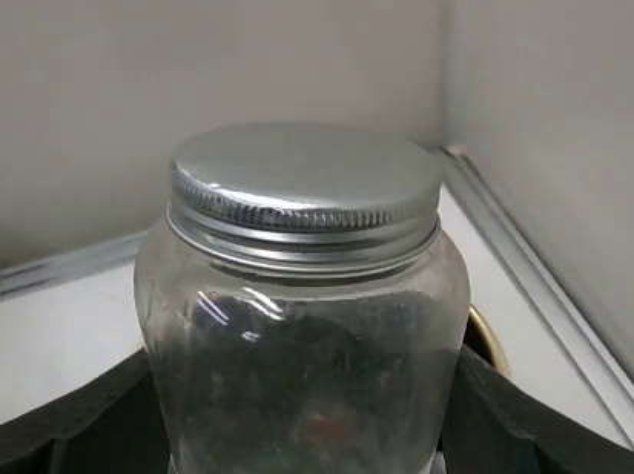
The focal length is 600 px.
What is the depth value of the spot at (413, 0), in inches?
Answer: 29.2 in
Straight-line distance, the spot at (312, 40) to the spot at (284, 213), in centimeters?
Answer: 67.4 cm
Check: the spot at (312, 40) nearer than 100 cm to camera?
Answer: Yes
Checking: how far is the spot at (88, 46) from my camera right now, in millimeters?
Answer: 665 mm
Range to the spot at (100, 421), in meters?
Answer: 0.095 m
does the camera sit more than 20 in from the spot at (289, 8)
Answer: Yes
